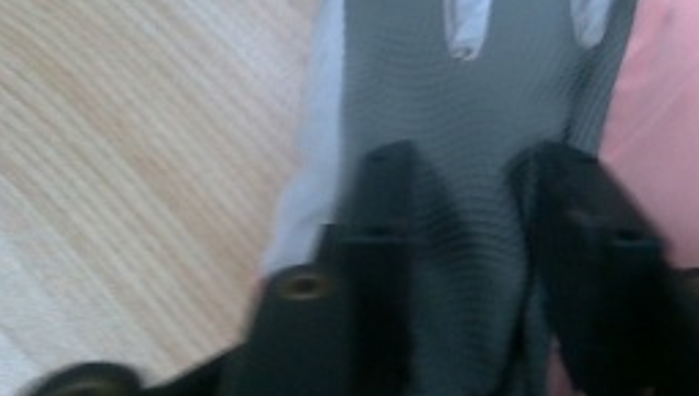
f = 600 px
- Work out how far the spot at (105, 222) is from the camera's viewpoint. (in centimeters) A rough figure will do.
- About 12 centimeters from the camera.
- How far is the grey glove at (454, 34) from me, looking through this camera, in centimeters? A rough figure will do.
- It's roughly 11 centimeters from the lens.
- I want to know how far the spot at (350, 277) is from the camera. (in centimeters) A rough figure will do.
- It's roughly 7 centimeters from the lens.
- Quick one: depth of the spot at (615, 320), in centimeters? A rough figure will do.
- Somewhere near 7 centimeters.
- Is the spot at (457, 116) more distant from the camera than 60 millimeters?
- yes
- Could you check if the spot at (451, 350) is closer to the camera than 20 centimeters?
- yes
